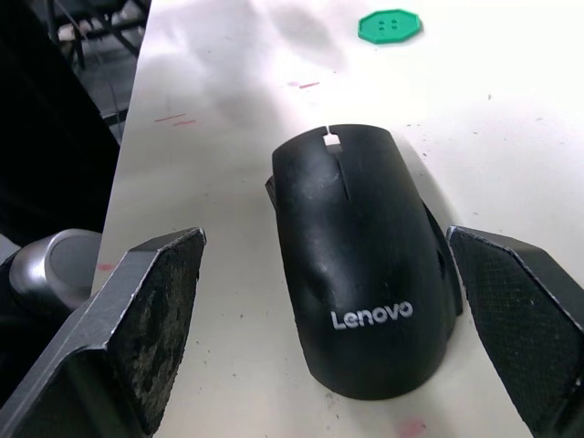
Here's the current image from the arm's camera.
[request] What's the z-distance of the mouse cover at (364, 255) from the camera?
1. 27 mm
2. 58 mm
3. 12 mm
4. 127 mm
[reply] 4. 127 mm
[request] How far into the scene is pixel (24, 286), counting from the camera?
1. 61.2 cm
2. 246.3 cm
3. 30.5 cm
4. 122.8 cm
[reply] 3. 30.5 cm
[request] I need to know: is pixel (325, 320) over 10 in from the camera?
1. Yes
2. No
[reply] 2. No
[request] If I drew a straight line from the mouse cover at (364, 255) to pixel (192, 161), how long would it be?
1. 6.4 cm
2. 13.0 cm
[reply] 2. 13.0 cm
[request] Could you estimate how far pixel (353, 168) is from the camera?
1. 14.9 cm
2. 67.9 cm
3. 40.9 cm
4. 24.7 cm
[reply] 1. 14.9 cm
